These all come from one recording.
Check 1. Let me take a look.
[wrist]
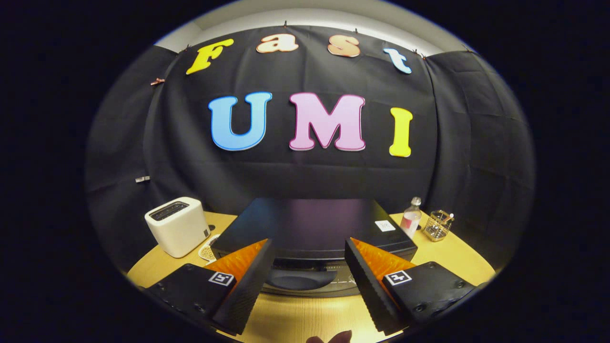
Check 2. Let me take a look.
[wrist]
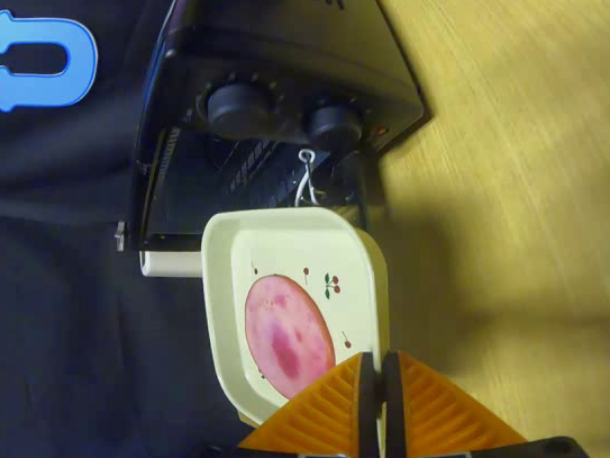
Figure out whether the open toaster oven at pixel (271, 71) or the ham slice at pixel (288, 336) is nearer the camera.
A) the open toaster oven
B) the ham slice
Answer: A
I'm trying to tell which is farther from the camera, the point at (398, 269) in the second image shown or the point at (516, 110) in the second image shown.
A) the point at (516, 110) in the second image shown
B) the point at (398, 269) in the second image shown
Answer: B
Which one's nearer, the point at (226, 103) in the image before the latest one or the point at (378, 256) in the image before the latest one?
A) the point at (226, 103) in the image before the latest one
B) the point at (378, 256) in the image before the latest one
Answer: B
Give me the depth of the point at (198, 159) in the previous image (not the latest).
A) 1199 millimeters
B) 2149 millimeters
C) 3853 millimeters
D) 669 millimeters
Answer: D
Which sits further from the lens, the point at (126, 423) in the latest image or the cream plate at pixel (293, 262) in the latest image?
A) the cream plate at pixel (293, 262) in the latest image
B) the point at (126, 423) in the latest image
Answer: B
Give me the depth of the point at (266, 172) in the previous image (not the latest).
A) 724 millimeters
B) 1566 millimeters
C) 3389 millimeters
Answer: A
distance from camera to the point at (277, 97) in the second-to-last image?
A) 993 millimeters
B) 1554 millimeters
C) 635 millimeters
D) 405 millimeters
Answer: C
